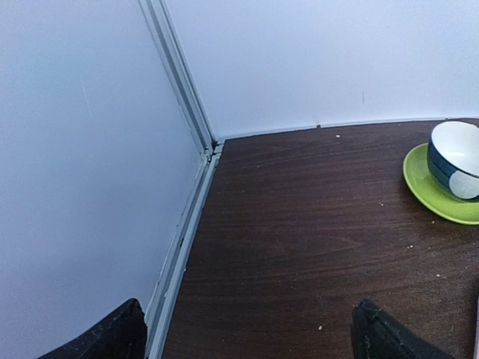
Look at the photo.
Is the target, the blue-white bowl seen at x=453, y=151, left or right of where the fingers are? Right for the blue-white bowl seen at x=453, y=151.
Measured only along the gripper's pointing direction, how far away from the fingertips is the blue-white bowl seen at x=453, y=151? 19.0 cm from the fingertips.
